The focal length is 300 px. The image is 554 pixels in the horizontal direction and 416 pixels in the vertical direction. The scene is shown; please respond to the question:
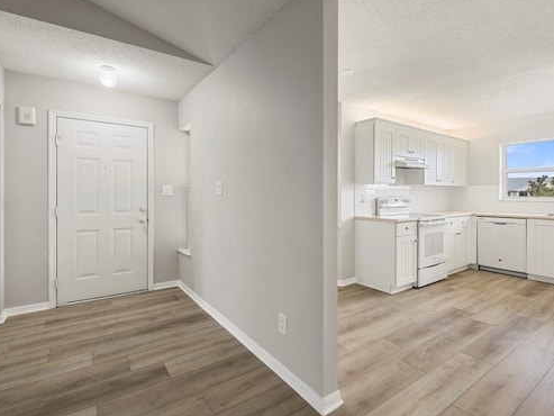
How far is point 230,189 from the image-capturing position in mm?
2652

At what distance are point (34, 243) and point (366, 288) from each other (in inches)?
150

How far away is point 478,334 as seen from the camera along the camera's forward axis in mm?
2650

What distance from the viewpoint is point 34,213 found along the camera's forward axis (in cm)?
303

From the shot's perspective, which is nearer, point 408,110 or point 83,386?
point 83,386

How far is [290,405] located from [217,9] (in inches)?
102

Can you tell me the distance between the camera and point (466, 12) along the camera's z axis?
6.60ft

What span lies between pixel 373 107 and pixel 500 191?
2.85 meters

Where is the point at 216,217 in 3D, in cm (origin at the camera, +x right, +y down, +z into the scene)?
(-59, 9, 292)

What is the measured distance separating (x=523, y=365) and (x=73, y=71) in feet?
14.9

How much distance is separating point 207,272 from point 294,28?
2.36 m

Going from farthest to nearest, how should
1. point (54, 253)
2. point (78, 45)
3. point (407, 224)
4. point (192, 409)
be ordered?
point (407, 224) → point (54, 253) → point (78, 45) → point (192, 409)

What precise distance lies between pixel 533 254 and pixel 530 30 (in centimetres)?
329

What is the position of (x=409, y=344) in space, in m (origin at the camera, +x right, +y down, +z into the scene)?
(1.07, 1.10, 2.47)

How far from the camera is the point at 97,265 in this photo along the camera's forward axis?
3.40 m

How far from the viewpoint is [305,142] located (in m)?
1.82

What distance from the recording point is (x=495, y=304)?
3369 millimetres

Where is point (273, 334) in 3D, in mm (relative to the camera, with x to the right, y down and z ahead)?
(-24, 897, 2168)

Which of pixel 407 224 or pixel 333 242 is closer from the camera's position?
pixel 333 242

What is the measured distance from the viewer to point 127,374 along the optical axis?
2.06 meters

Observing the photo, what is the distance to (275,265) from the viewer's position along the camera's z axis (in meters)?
2.13

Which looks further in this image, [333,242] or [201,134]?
[201,134]

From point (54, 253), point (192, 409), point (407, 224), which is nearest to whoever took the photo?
point (192, 409)
